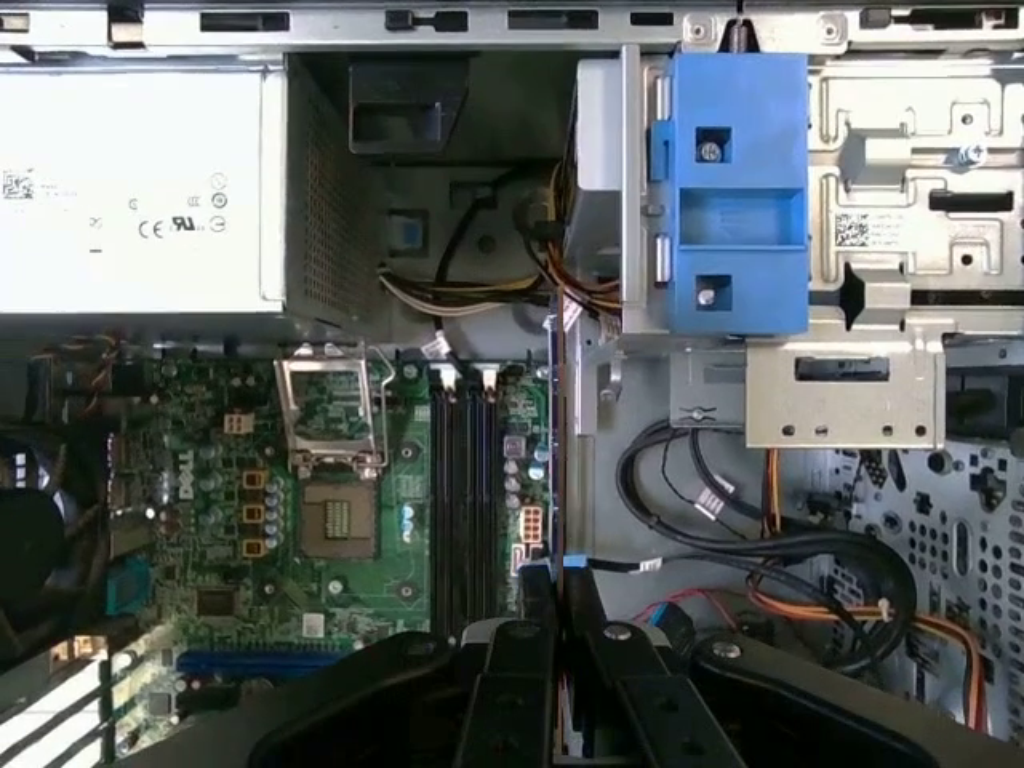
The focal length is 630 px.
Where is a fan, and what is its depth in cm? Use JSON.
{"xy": [55, 544], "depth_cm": 26.3}
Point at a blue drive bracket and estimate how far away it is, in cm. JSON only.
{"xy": [730, 148], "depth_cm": 18.3}
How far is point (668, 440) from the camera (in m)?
0.341
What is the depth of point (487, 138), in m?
0.297
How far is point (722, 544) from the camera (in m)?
0.320
